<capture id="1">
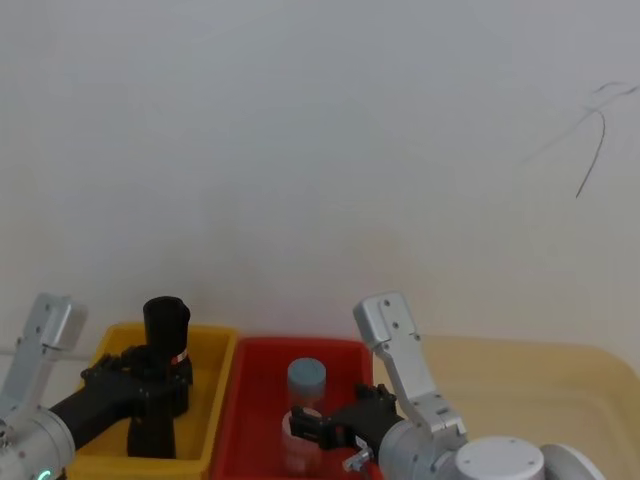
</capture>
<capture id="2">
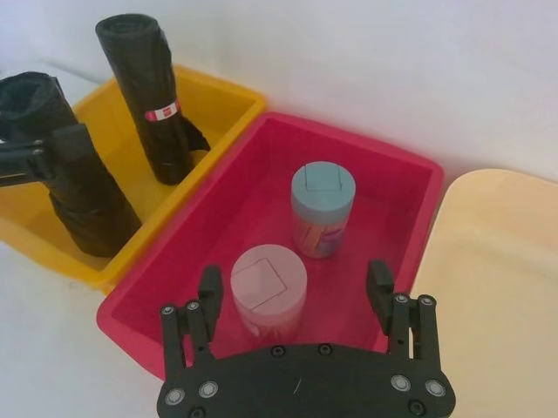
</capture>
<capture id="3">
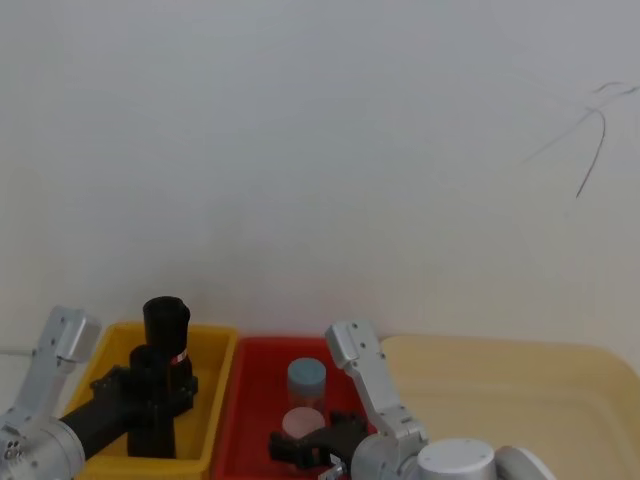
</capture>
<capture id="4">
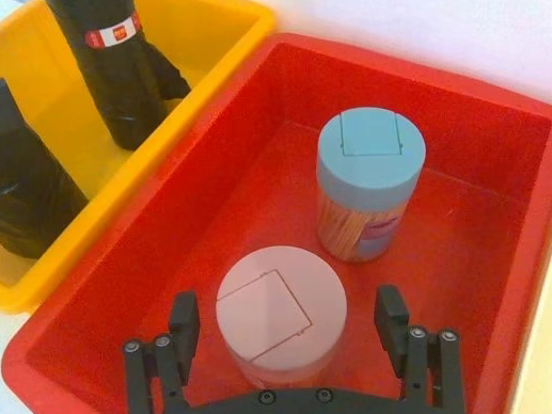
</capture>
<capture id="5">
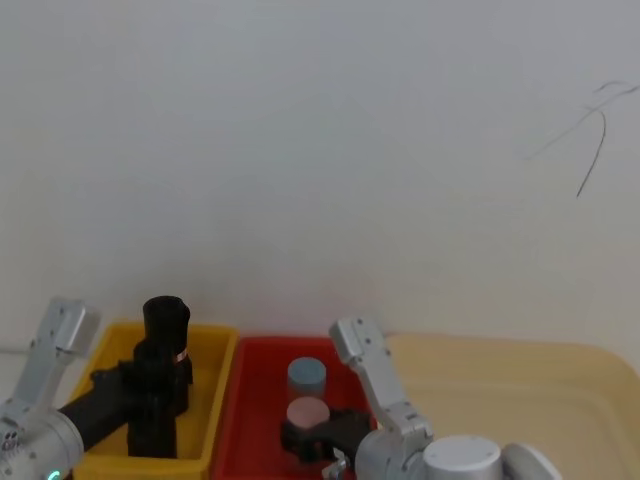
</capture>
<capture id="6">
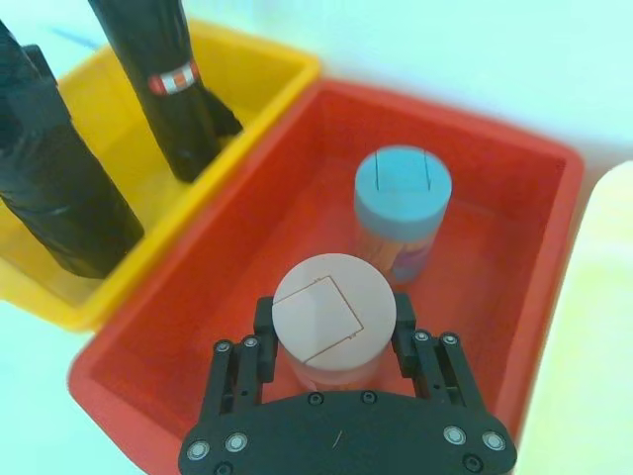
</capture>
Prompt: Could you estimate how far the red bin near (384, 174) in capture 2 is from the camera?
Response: Maybe 320 mm.

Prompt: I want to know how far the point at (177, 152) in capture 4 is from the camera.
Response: Somewhere near 222 mm.

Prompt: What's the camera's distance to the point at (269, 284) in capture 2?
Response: About 216 mm from the camera.

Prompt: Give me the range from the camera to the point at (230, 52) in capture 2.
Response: It's 351 mm away.

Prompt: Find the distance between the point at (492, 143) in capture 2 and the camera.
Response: That's 285 mm.

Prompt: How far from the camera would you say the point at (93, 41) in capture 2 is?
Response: It's 443 mm away.

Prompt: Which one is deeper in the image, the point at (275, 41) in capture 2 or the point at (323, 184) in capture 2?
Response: The point at (275, 41) in capture 2 is the more distant one.

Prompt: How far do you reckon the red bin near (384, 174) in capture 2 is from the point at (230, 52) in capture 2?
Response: 199 mm or so.

